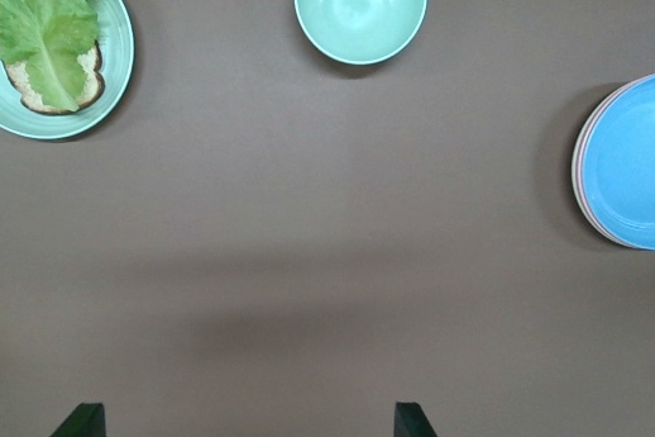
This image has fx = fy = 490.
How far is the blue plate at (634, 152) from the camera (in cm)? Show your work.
Physical size ≈ 18.1 cm
Opposite edges: (631, 85), (631, 245)
Apparent size = 245 - 85 = 160 px
Depth = focal length · physical size / apparent size = 490 · 18.1 / 160 = 55.4 cm
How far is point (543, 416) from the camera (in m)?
0.616
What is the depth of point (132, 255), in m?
0.576
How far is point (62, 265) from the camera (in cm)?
57.7
